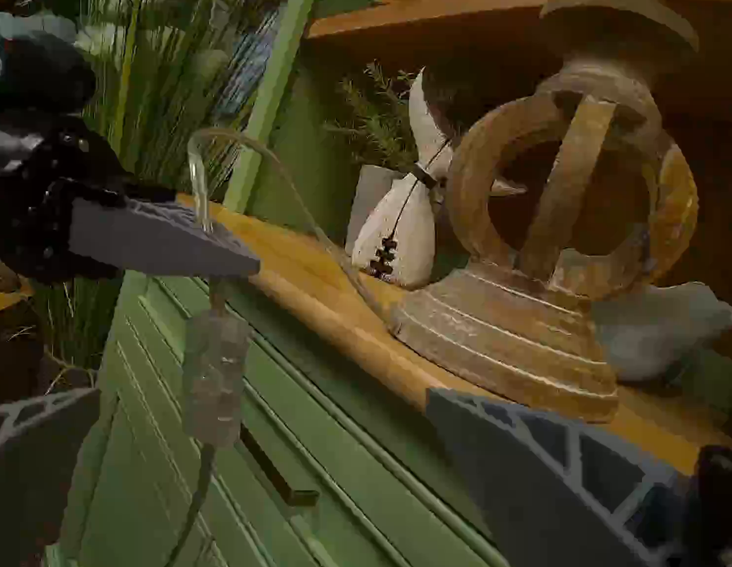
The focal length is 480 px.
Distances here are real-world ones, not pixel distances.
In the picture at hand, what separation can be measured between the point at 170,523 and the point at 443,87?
571 mm

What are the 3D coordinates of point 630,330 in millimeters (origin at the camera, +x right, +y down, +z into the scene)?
(202, 36, 380)

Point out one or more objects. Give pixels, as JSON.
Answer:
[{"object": "cable", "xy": [201, 177]}]

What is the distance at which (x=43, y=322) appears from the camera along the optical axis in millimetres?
1114

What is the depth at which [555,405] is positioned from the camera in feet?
0.81

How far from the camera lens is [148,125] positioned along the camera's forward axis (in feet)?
3.18

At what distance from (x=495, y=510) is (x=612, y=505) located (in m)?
0.02

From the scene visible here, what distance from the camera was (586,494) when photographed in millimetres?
70

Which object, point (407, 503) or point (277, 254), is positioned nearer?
point (407, 503)

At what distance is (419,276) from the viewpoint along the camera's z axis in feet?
1.76

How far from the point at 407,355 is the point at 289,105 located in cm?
59.4

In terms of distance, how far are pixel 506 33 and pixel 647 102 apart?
0.29 m

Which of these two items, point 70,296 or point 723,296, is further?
point 70,296

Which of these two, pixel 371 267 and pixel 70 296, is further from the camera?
pixel 70 296

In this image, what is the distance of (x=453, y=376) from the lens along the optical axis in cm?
24.9

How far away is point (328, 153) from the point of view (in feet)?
2.59

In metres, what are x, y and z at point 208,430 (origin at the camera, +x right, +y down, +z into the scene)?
(-0.067, 0.065, 0.202)

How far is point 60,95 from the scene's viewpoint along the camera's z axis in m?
0.19
